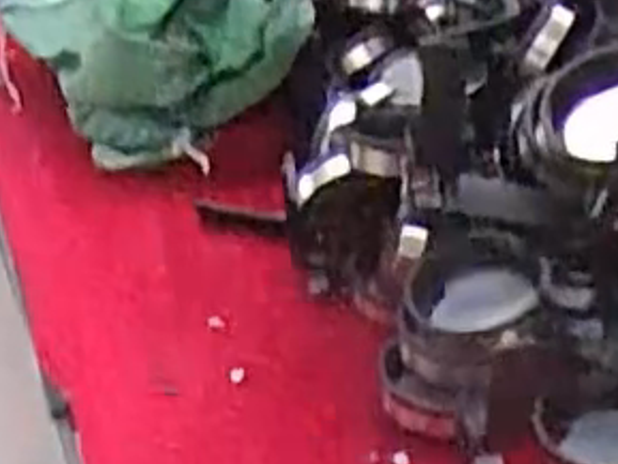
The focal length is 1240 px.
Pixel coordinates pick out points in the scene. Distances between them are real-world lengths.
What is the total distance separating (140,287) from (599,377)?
30.4 cm

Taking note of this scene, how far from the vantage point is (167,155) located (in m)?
0.801

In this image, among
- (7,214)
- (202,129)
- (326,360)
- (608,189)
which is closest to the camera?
(608,189)

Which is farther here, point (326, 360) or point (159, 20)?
point (159, 20)

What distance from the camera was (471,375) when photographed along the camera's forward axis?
609 mm

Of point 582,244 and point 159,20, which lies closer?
point 582,244

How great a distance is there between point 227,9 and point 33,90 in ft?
0.538

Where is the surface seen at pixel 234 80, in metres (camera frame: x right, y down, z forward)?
(-0.047, -0.096, 0.781)

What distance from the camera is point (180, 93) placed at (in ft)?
2.589

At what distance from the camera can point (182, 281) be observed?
2.500ft

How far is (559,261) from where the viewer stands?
606mm

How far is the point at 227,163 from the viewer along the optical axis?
787mm

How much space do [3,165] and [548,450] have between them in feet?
1.748

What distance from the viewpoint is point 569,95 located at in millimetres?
651

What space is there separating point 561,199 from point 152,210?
0.286 meters

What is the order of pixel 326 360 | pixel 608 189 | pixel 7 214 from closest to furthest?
pixel 608 189, pixel 326 360, pixel 7 214

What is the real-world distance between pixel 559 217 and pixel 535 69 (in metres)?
0.146

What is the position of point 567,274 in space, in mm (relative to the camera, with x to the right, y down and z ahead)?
(122, 20, 598)

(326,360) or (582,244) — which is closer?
(582,244)

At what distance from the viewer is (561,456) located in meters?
0.572

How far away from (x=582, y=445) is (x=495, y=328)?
6.8 centimetres

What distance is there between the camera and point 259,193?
2.529 ft

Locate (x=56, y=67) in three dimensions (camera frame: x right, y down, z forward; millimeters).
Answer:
(-174, -114, 843)
